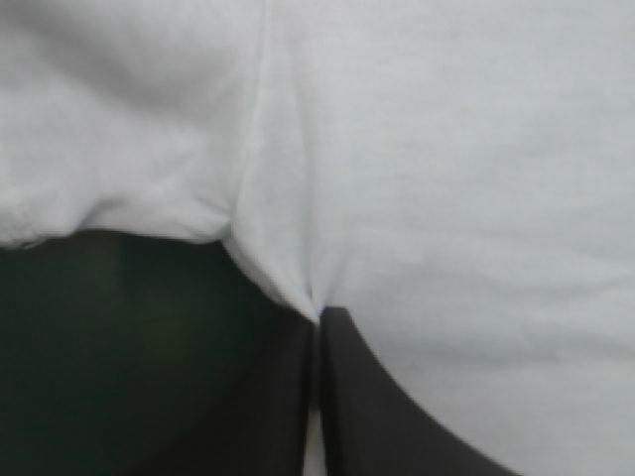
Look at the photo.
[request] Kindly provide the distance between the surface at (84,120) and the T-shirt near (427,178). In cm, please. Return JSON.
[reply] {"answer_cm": 8.2}
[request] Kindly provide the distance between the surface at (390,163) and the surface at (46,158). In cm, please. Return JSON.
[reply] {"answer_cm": 8.1}
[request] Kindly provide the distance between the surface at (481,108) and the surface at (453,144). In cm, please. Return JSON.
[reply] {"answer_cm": 1.1}
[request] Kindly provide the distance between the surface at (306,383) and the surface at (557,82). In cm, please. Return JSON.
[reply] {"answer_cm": 9.3}
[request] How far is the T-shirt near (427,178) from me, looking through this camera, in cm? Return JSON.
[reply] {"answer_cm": 12.0}
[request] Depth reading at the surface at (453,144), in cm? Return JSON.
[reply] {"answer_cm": 12.0}
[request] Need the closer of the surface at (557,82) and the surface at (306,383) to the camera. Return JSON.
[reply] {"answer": "surface at (306,383)"}
